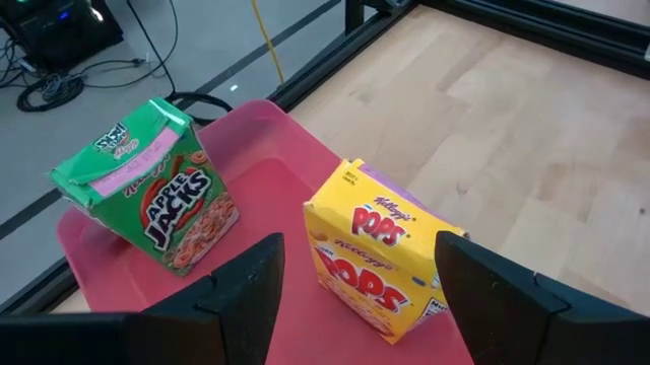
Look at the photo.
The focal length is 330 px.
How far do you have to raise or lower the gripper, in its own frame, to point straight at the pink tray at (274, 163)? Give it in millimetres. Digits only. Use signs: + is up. -35
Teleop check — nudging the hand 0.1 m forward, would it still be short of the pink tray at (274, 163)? yes
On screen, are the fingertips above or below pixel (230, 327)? above
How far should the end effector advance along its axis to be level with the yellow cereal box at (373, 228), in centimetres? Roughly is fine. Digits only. 4
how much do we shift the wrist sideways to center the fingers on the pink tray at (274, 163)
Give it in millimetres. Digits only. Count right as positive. -64
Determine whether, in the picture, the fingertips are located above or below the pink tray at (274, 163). below
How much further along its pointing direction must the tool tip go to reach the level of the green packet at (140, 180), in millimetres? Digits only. 83
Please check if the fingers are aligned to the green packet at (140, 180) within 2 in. no
